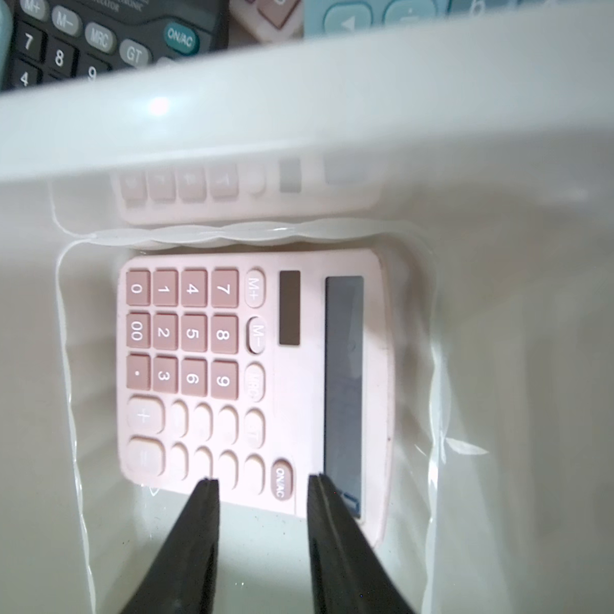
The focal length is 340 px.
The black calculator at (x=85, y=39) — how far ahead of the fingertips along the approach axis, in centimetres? Approx. 15.1 centimetres
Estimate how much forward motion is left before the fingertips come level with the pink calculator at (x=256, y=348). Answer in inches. Approx. 3.1 inches
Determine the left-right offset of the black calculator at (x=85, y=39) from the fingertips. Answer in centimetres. Left by 9.2 centimetres
